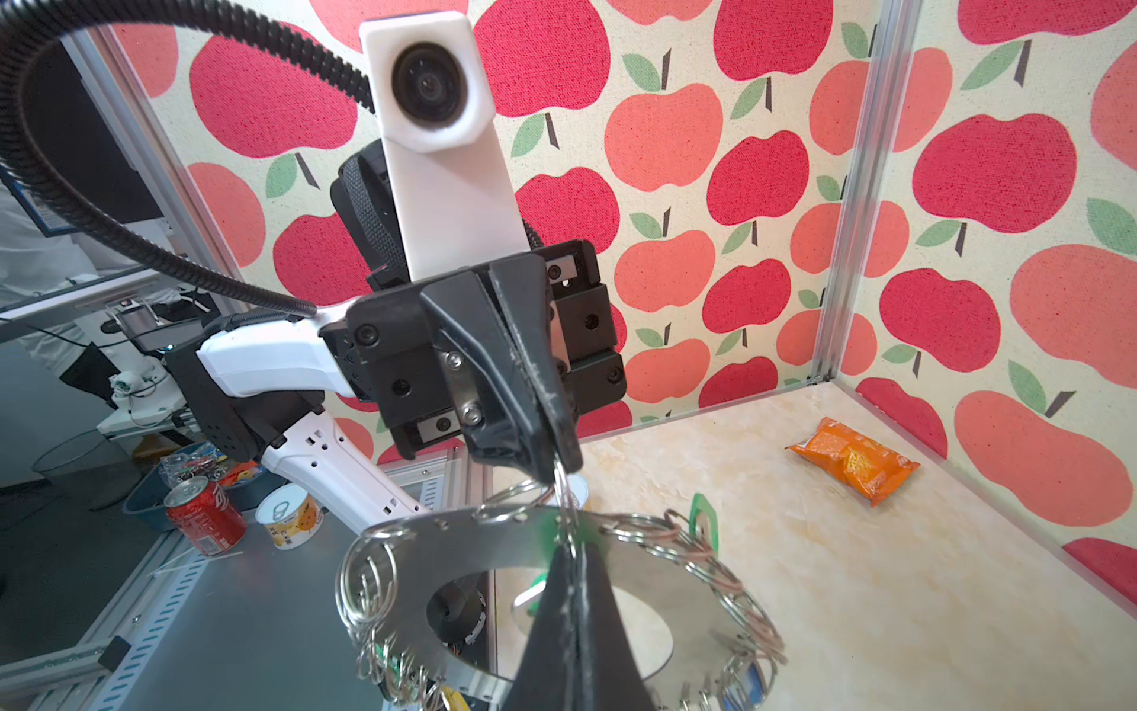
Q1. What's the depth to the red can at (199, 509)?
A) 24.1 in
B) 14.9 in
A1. A

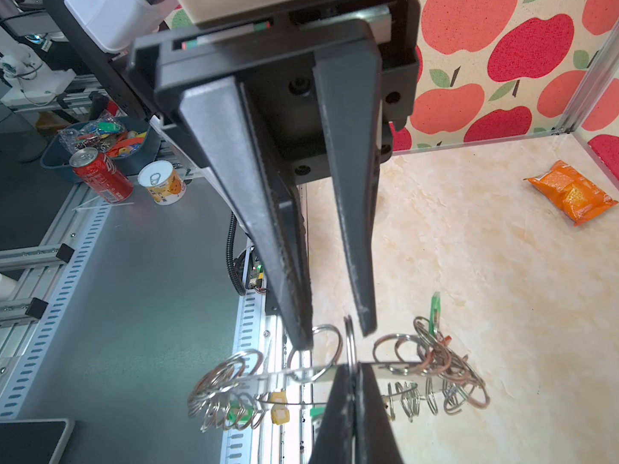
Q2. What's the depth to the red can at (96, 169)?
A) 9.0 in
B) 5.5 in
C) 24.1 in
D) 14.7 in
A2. C

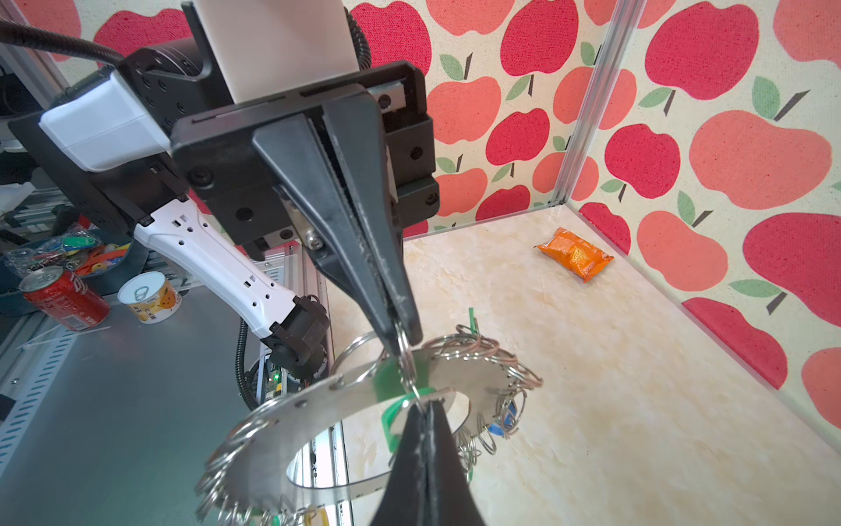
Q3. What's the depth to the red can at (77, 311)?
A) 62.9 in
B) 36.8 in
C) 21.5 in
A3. C

